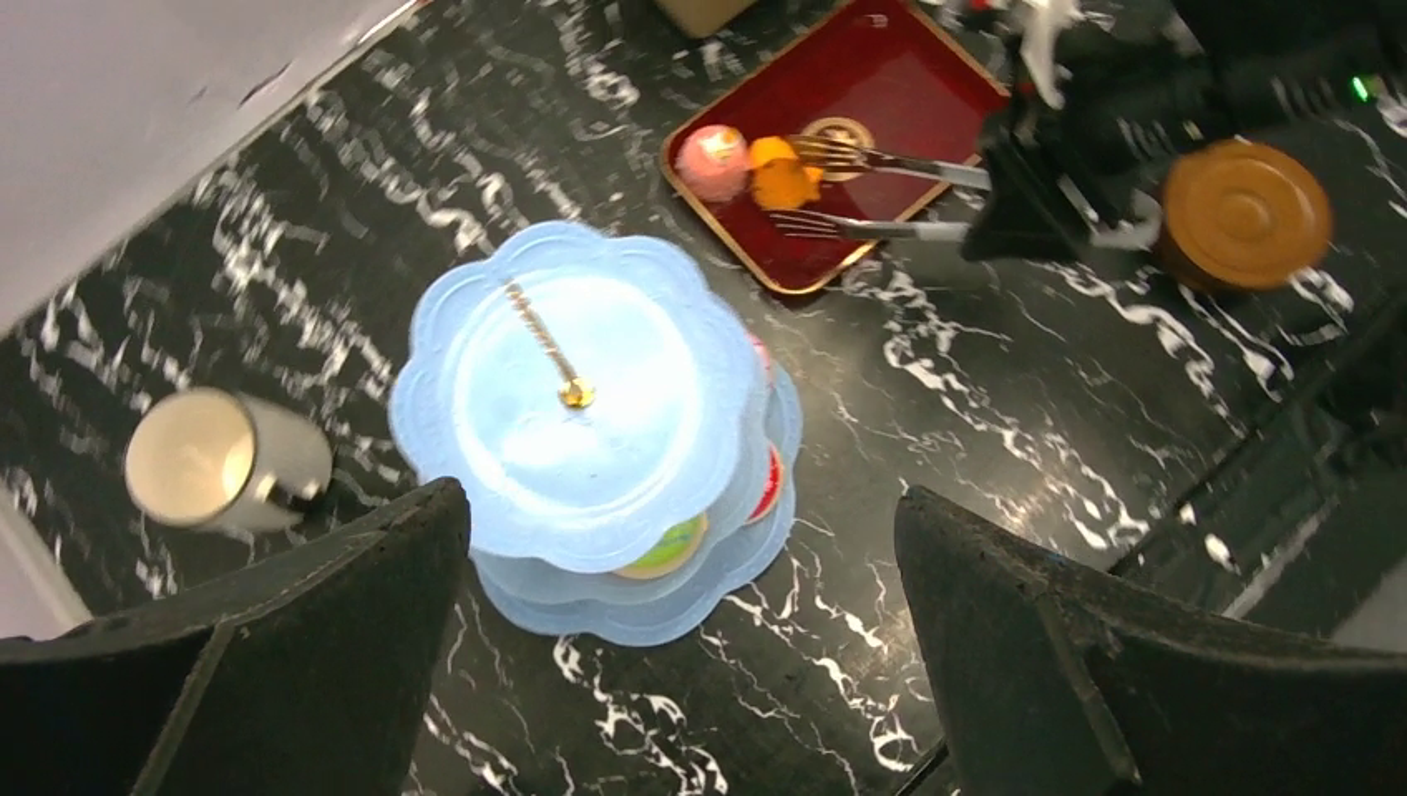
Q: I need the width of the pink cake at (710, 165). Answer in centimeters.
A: Looks like 5cm.
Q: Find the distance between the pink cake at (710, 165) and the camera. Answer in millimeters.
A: Estimated at 532mm.
